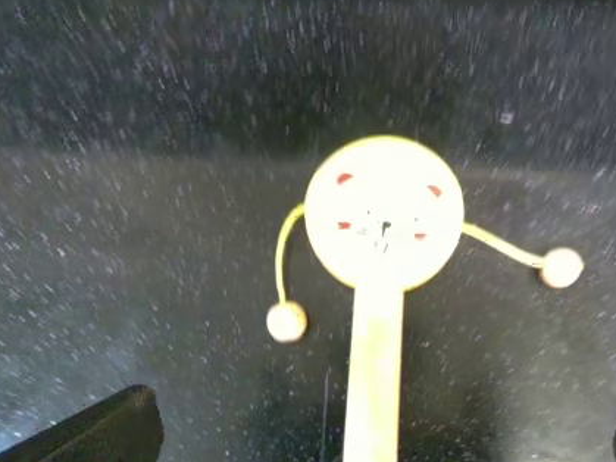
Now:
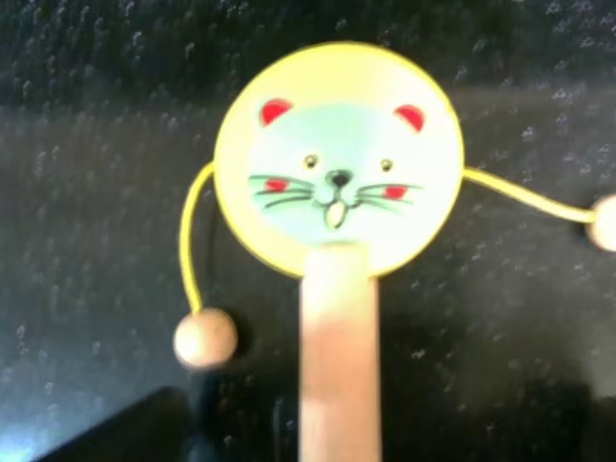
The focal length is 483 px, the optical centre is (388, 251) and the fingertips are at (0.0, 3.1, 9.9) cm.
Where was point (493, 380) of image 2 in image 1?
[473, 365]
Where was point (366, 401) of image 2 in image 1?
[393, 368]
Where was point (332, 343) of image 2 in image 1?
[375, 328]
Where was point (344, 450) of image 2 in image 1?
[379, 393]
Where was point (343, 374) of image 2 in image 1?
[381, 349]
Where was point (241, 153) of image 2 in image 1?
[322, 203]
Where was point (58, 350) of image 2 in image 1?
[178, 324]
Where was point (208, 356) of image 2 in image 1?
[287, 333]
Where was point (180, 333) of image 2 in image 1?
[270, 315]
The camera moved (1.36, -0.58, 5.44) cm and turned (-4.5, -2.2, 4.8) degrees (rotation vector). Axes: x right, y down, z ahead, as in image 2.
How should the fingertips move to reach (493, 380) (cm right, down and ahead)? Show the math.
In image 1: (473, 365)
Lens distortion: small
Without the rotation = (473, 365) rotated by (4.5, 2.2, -4.8) degrees = (498, 318)
Parallax in y = 318 - 380 = -62 px
Pixels from centre = 318 - 251 = 67 px
Depth = (focal length × move down - pixels from centre × move ahead) / parallax = (483 × (-0.58) - 67 × 5.44) / (-62) = (-280.14 - 364.48) / (-62) = -644.62 / (-62) = 10.4 cm
Right of the camera = (x - centre x) × depth / focal length = (493 - 388) × 10.4 / 483 = 2.3 cm
Down from the camera = (y - centre y) × depth / focal length = (380 - 251) × 10.4 / 483 = 2.8 cm
From the fingertips = (right, down, depth) - fingertips = (2.3, 2.8, 10.4) - (0.0, 3.1, 9.9) = (2.3, -0.3, 0.5) cm
Between the fingers? maybe
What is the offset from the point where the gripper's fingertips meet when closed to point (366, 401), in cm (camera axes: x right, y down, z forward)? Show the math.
In image 1: (393, 368)
Lens distortion: small
Without the rotation = (393, 368) rotated by (4.5, 2.2, -4.8) degrees = (419, 327)
Parallax in y = 327 - 401 = -74 px
Pixels from centre = 327 - 251 = 76 px
Depth = (focal length × move down - pixels from centre × move ahead) / parallax = (483 × (-0.58) - 76 × 5.44) / (-74) = (-280.14 - 413.44) / (-74) = -693.58 / (-74) = 9.4 cm
Right of the camera = (x - centre x) × depth / focal length = (366 - 388) × 9.4 / 483 = -0.4 cm
Down from the camera = (y - centre y) × depth / focal length = (401 - 251) × 9.4 / 483 = 2.9 cm
From the fingertips = (right, down, depth) - fingertips = (-0.4, 2.9, 9.4) - (0.0, 3.1, 9.9) = (-0.4, -0.2, -0.5) cm
Between the fingers? yes
